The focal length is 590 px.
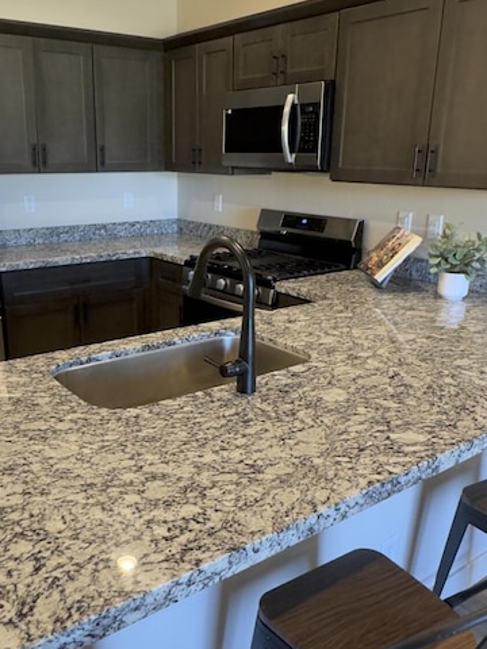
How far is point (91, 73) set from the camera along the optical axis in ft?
11.4

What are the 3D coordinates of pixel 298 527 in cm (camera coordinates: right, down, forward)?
(9, 33, 97)

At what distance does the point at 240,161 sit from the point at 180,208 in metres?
1.16

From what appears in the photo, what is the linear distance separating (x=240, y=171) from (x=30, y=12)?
1.60 meters

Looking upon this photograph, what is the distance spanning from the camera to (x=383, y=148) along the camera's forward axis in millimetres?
2604

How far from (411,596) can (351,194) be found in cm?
229

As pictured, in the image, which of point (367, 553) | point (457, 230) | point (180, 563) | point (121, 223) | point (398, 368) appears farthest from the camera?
point (121, 223)

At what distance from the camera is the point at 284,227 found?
346 cm

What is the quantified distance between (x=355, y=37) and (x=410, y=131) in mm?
515

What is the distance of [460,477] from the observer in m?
2.04

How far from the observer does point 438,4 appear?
2.33m

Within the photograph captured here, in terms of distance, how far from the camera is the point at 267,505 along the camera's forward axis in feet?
3.34

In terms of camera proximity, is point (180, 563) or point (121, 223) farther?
point (121, 223)

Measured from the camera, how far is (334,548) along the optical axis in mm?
1662

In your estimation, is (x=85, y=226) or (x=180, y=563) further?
(x=85, y=226)

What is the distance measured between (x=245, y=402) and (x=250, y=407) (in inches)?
1.4

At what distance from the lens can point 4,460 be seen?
112 centimetres

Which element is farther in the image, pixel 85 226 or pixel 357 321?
pixel 85 226

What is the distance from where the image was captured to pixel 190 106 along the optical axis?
3629 millimetres

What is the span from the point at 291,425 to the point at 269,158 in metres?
2.06

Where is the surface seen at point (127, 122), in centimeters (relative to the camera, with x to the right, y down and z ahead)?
(-74, -127, 371)

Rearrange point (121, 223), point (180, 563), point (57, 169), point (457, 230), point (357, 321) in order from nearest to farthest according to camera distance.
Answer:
point (180, 563) → point (357, 321) → point (457, 230) → point (57, 169) → point (121, 223)

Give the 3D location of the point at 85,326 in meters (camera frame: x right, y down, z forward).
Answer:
(-0.94, 0.01, 3.45)
